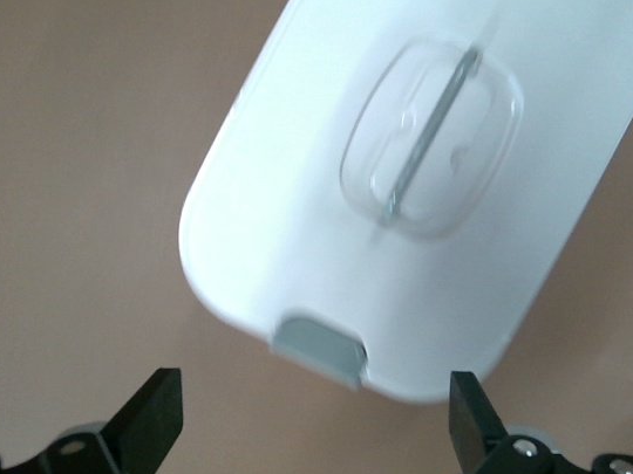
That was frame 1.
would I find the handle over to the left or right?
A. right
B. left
A
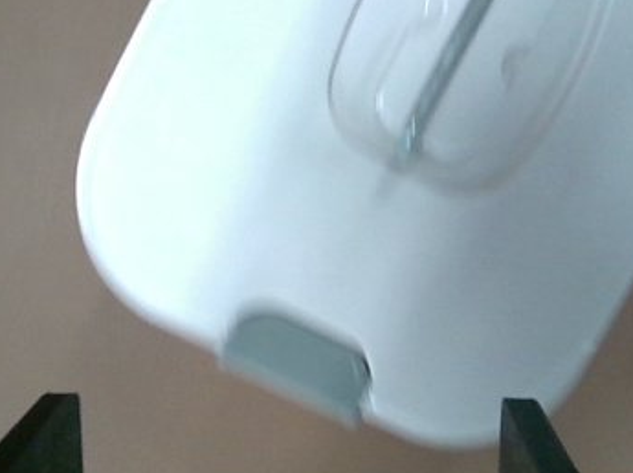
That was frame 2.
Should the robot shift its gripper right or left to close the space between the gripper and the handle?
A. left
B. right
B
